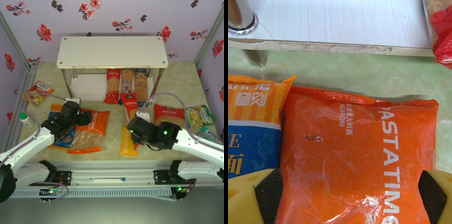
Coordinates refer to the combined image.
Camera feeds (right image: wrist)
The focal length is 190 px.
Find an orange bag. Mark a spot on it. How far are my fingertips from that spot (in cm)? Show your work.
Where the fingertips would meet: at (352, 167), depth: about 9.5 cm
Orange bag: at (354, 152), depth: about 17.1 cm
Forward = object depth - fingertip depth = 17.1 - 9.5 = 7.6 cm
Right of the fingertips: about 0.3 cm
Down from the fingertips: about 1.0 cm
Straight-line distance = sqrt(forward^2 + right^2 + down^2) = sqrt(7.6^2 + 0.3^2 + 1.0^2) = 7.7 cm
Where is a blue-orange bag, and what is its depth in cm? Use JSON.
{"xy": [233, 132], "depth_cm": 15.8}
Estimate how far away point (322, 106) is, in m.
0.19
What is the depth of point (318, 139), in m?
0.17
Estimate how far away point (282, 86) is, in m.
0.18
